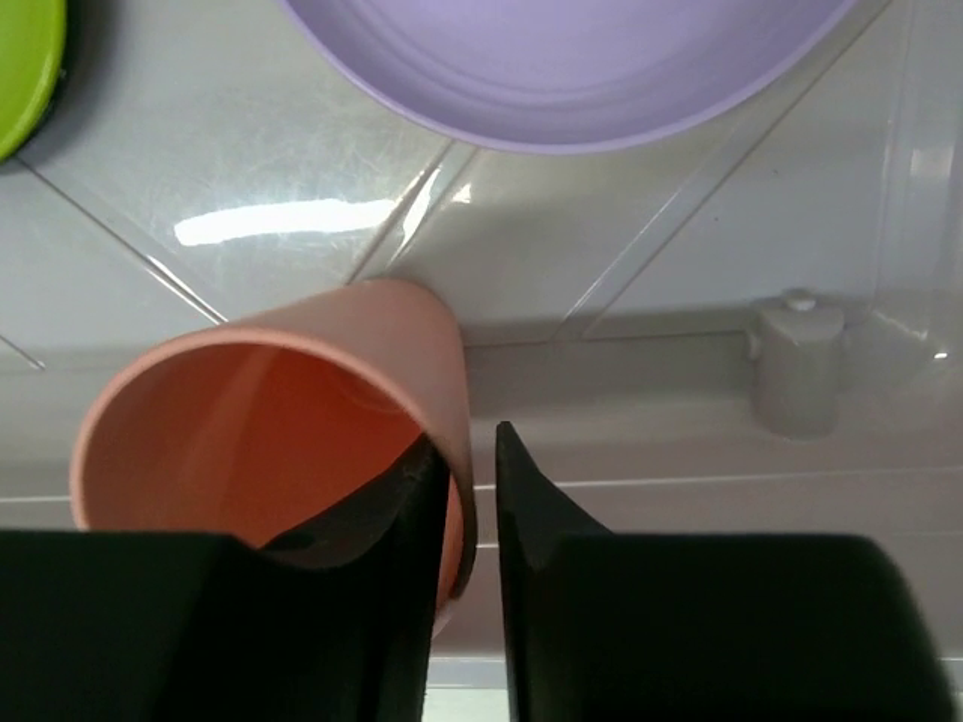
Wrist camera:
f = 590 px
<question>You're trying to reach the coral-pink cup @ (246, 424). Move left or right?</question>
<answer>left</answer>
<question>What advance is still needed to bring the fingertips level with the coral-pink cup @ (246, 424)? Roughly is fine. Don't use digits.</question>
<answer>two centimetres</answer>
